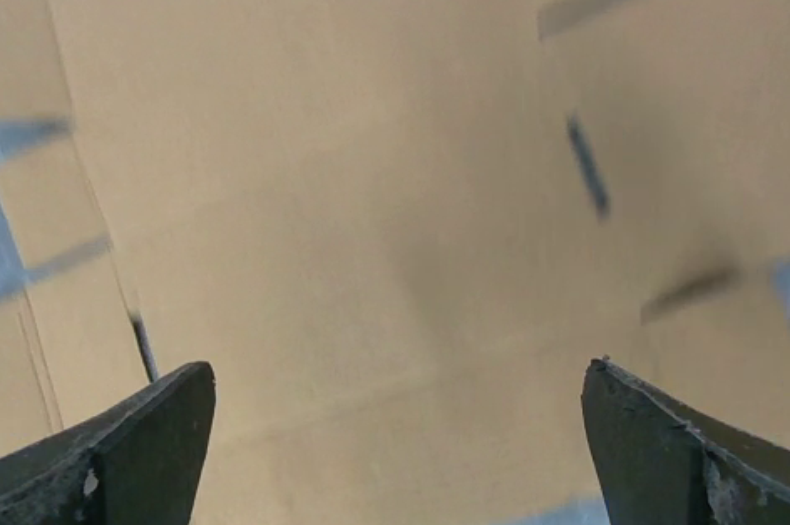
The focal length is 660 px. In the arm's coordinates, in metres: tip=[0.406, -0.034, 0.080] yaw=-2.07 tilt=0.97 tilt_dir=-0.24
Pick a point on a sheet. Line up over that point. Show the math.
Sheet: pixel (375, 183)
Spot straight below the gripper: (467, 364)
Gap right in the image ≈ -0.031 m
Gap up in the image ≈ 0.061 m
Image right, in the arm's axes = (cos(yaw), sin(yaw)) = (cos(-2.07), sin(-2.07)) = (-0.479, -0.878)
Image up, in the arm's axes = (-sin(yaw), cos(yaw)) = (0.878, -0.479)
Move = gap right × image right + gap up × image up = -0.031 × (-0.479, -0.878) + 0.061 × (0.878, -0.479) = (0.068, -0.002) m
Goal = tip + move = (0.406, -0.034) + (0.068, -0.002) = (0.474, -0.036) m
Distance to move = √(0.068² + (-0.002)²) = 0.068 m
Lined up before moving (within 0.02 m)? 0.068 ≥ 0.02, so no
